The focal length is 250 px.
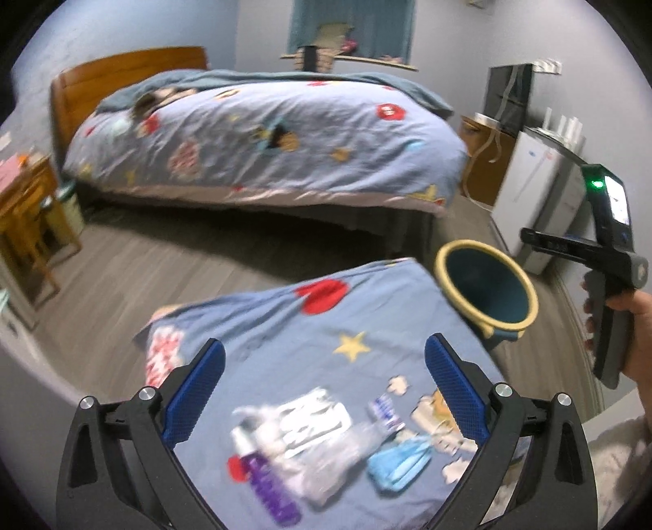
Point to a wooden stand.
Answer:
[25, 212]

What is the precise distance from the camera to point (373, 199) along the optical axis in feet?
1.80

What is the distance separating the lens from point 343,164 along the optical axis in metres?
0.58

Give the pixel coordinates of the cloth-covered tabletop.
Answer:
(285,338)

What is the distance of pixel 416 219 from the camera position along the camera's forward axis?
0.65m

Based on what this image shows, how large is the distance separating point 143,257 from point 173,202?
0.25 m

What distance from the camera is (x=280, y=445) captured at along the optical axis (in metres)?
0.22

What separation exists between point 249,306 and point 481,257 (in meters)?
0.54

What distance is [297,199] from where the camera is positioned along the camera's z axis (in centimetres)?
63.6

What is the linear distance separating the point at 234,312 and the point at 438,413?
0.34m

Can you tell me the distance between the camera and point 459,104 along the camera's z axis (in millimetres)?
2165

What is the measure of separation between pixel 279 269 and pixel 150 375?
1.815ft

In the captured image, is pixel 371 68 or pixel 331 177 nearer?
pixel 331 177

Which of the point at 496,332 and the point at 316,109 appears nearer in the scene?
the point at 496,332

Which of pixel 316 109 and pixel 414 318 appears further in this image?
pixel 316 109

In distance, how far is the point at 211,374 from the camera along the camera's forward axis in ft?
0.30

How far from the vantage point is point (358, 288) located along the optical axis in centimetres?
43.7

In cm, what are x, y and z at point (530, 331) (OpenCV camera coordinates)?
(73.6, 22.3, 66.5)

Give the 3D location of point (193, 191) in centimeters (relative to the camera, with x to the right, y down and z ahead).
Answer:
(-44.8, -26.3, 73.4)
